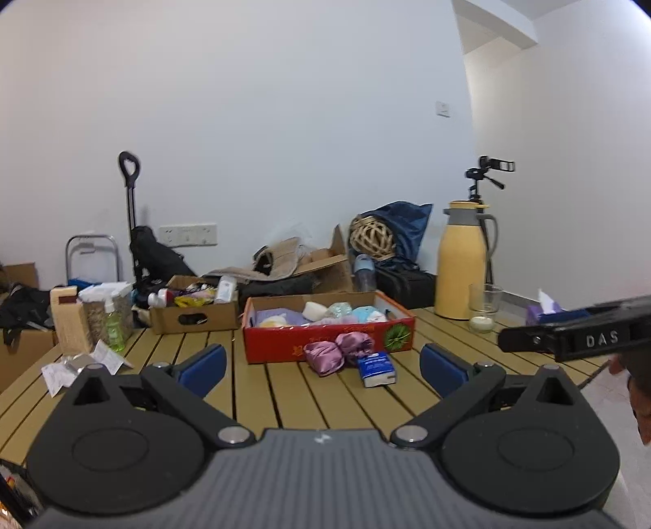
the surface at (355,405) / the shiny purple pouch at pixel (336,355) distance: 10.8 cm
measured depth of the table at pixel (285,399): 42.2 cm
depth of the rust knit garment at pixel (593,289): no rust knit garment visible
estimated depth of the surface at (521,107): 199.1 cm
